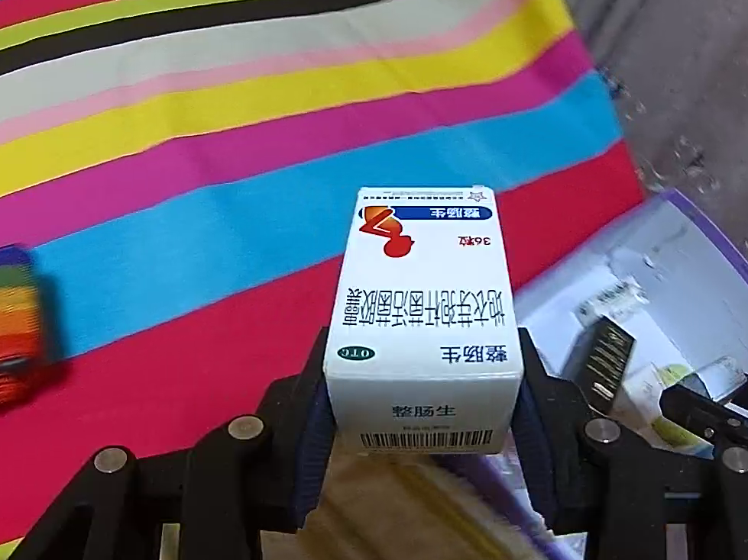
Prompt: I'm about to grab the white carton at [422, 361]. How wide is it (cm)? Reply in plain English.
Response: A gripper closing on the white carton at [422, 361] needs an opening of about 4.1 centimetres.

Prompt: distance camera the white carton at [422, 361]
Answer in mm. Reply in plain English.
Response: Along the camera's viewing axis, the white carton at [422, 361] is 94 millimetres out.

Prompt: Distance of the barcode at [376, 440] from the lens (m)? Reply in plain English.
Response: Relative to the camera, the barcode at [376, 440] sits at a depth of 0.103 metres.

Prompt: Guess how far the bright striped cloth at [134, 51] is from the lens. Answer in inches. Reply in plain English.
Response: The z-distance from the camera to the bright striped cloth at [134, 51] is 11.1 inches.

